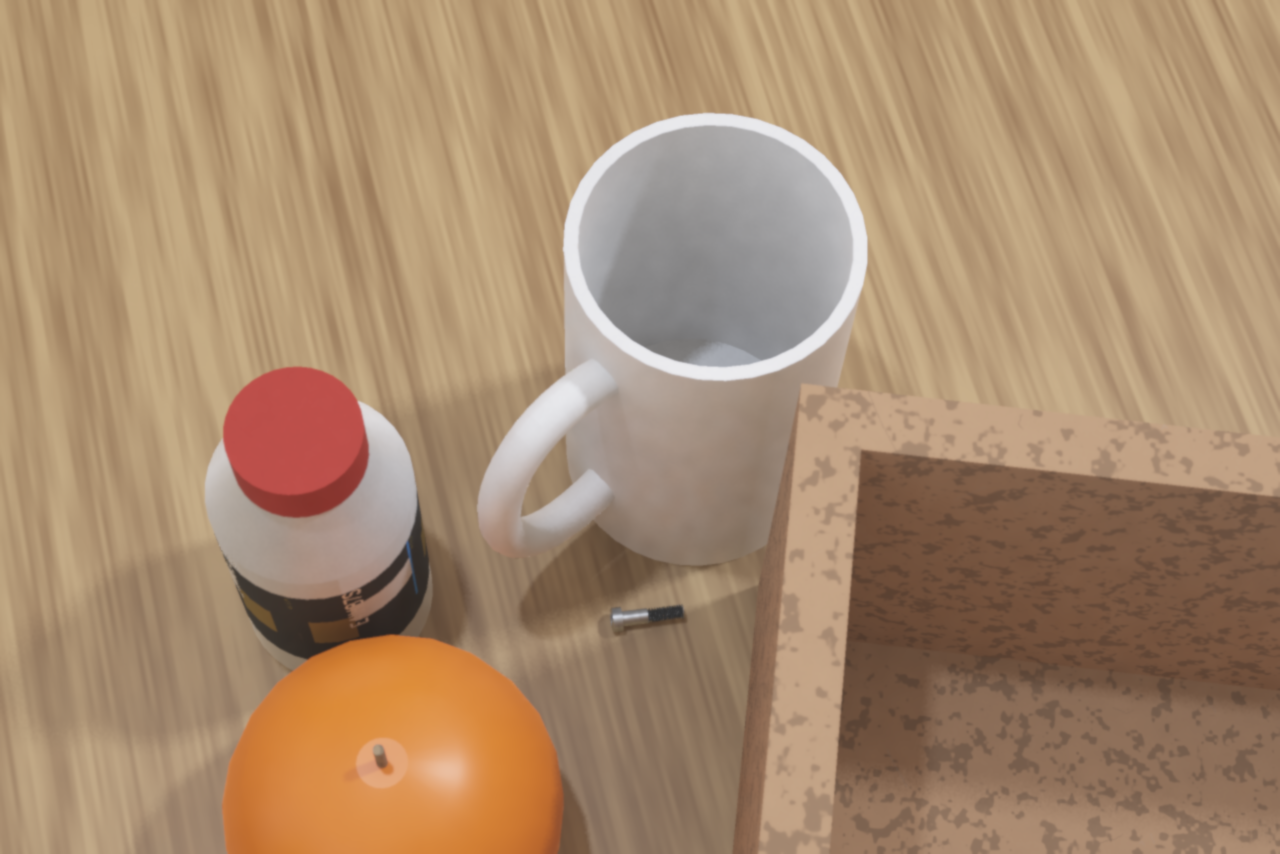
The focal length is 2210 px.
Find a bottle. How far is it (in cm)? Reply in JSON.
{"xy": [317, 516], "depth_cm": 47.8}
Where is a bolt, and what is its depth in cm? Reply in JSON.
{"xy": [643, 616], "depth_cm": 55.6}
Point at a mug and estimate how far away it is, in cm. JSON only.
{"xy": [698, 289], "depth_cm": 56.4}
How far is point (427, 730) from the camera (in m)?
0.476
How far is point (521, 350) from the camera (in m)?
0.592
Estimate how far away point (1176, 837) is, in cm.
53.8
